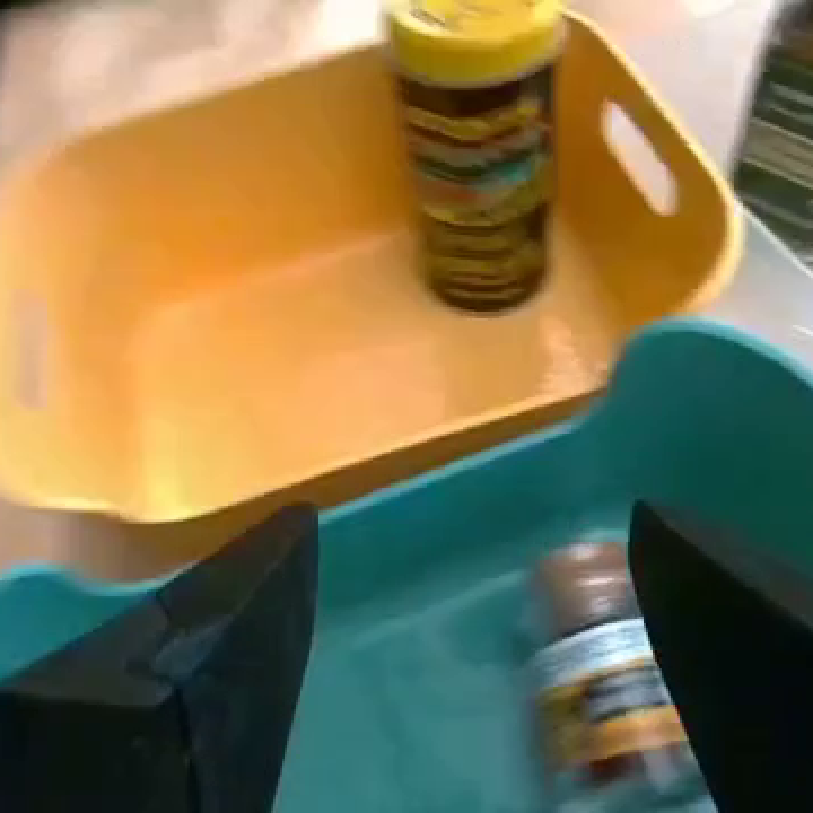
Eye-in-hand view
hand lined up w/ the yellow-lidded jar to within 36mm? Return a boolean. False
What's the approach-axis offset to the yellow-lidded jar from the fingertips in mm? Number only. 137
